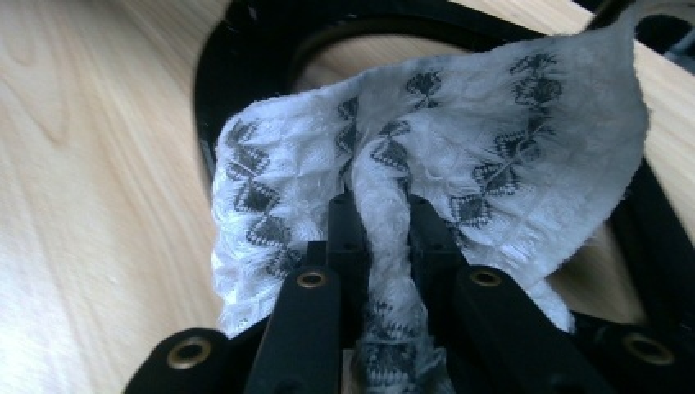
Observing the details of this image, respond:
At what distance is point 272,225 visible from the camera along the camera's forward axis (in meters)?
0.091

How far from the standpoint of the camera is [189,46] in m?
0.178

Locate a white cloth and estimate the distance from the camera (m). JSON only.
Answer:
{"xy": [426, 164], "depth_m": 0.101}

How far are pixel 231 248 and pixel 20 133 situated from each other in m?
0.101

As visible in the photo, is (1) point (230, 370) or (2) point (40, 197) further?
(2) point (40, 197)

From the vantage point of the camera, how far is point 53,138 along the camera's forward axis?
12.8cm

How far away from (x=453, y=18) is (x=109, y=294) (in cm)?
25.5

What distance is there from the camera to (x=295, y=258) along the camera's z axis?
0.090 meters

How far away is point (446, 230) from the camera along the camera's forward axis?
0.267 ft

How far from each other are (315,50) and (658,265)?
7.78 inches

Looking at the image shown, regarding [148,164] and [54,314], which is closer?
[54,314]

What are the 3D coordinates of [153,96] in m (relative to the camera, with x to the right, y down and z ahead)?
(-0.083, -0.043, 0.152)

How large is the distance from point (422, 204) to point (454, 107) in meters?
0.034

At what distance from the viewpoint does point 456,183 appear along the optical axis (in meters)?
0.101

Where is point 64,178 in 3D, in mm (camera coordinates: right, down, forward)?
(-96, -6, 120)

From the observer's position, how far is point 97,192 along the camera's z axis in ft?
0.393

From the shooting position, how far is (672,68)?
0.333 m
